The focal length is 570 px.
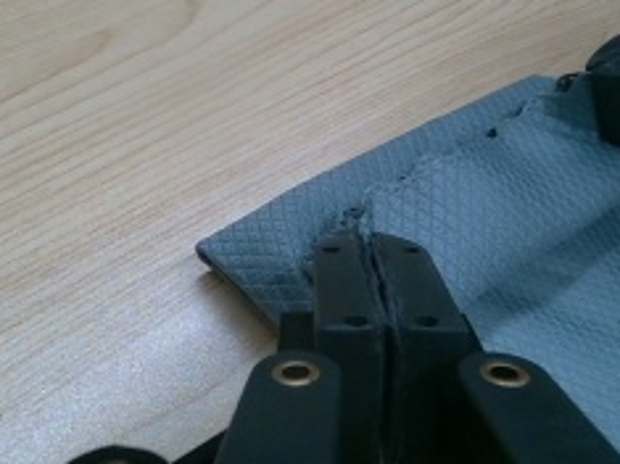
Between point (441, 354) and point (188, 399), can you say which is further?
point (188, 399)

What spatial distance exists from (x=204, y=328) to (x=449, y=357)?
0.228ft

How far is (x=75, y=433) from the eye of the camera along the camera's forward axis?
4.43 inches

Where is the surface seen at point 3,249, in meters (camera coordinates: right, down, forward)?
(-0.072, 0.004, 0.134)

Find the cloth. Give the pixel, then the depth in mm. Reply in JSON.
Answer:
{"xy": [594, 291], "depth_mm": 145}

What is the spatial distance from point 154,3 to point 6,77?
0.056 meters

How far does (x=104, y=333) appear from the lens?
0.412 ft

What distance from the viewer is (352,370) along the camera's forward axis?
0.076 meters

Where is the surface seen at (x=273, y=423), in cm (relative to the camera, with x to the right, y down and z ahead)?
(-0.4, 2.1, 6.2)

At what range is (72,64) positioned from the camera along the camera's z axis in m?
0.172

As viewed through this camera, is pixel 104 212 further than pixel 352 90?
No

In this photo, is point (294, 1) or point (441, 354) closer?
point (441, 354)

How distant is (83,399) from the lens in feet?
0.382

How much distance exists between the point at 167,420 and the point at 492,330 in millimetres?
75

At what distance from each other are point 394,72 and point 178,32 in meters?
0.072

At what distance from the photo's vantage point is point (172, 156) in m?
0.158

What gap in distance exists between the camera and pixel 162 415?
0.385ft

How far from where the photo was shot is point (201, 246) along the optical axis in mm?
128
